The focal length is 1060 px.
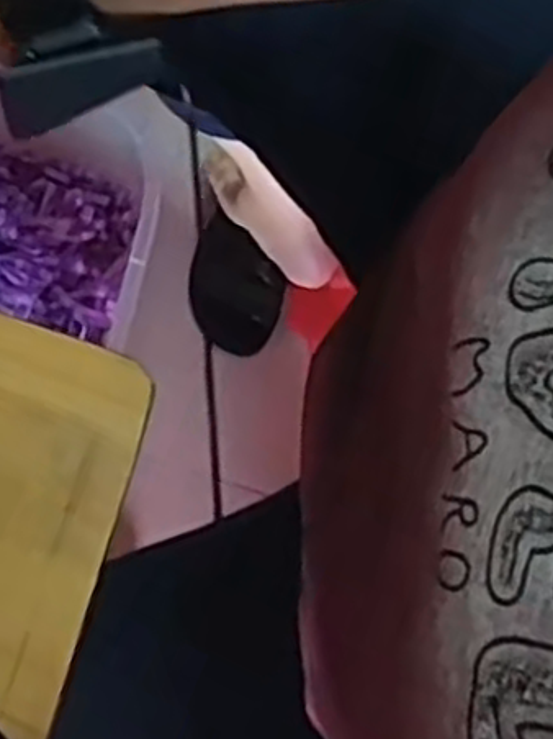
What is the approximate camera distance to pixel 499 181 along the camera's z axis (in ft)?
0.912

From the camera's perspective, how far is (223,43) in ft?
1.721

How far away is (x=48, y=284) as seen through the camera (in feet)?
3.222

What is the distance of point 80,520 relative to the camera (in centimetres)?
36.8

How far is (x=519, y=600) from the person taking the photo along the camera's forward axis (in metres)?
0.249

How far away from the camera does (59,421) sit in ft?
1.214

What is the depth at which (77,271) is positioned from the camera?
0.997 m

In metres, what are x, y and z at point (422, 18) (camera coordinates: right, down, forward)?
(0.070, -0.166, 0.491)

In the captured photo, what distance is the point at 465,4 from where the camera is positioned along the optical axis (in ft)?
1.578

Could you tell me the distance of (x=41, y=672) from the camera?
36.3 cm
